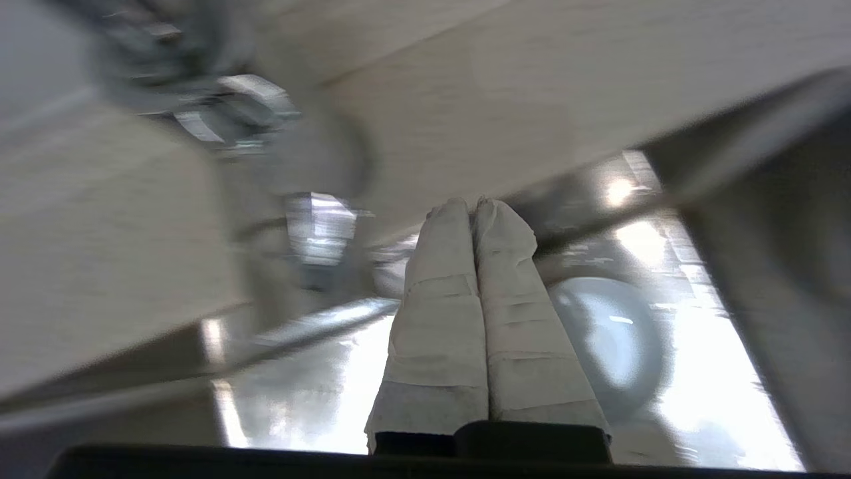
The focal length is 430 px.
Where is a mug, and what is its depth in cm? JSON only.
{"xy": [611, 332], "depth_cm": 37.1}
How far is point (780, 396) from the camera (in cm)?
33.0
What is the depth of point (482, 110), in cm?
21.7
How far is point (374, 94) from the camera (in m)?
0.225
